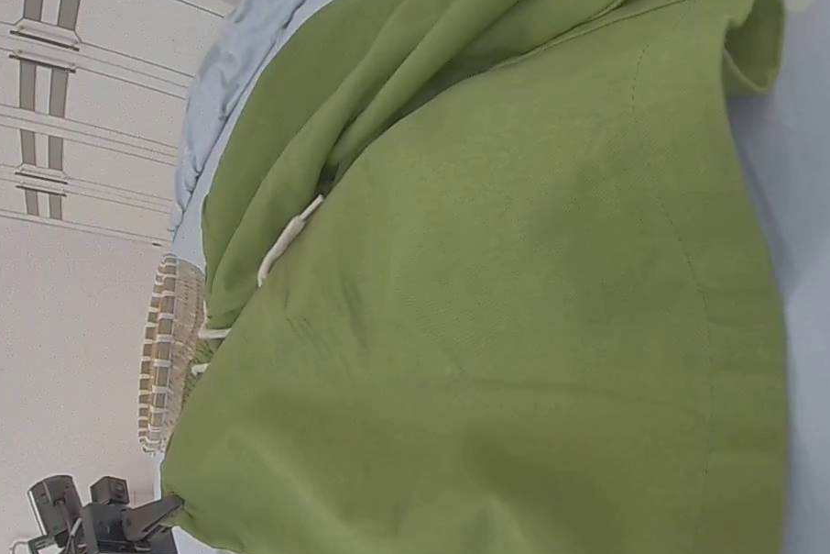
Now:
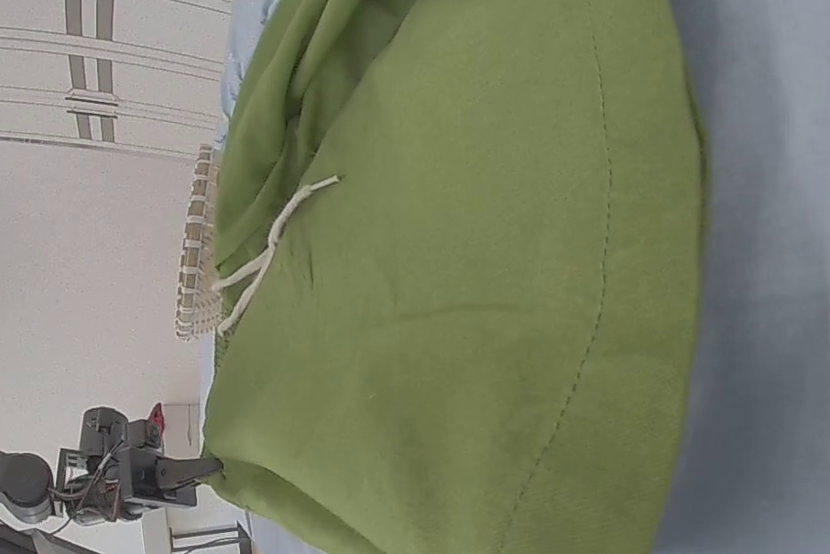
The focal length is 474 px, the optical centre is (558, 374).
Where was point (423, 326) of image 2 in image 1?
[469, 541]
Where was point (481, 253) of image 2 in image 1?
[527, 490]
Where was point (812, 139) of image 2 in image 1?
[819, 442]
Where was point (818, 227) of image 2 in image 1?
[822, 513]
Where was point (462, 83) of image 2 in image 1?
[493, 318]
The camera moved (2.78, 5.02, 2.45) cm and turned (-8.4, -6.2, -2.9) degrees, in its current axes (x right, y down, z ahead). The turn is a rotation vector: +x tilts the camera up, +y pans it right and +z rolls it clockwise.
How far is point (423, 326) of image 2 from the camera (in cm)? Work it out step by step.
Match in image 1: (469, 541)
Lens distortion: small
Without the rotation = (469, 541) rotated by (8.4, 6.2, 2.9) degrees = (518, 461)
Shift in y = 461 - 326 = 135 px
Pixels from centre = 461 - 374 = 87 px
Depth = (focal length × move down - pixels from centre × move ahead) / shift = (474 × 5.02 - 87 × 2.45) / 135 = (2379.48 - 213.15) / 135 = 2166.33 / 135 = 16.0 cm
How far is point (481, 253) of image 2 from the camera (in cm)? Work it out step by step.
Match in image 1: (527, 490)
Lens distortion: small
Without the rotation = (527, 490) rotated by (8.4, 6.2, 2.9) degrees = (575, 418)
Shift in y = 418 - 253 = 165 px
Pixels from centre = 418 - 374 = 44 px
Depth = (focal length × move down - pixels from centre × move ahead) / shift = (474 × 5.02 - 44 × 2.45) / 165 = (2379.48 - 107.8) / 165 = 2271.68 / 165 = 13.8 cm
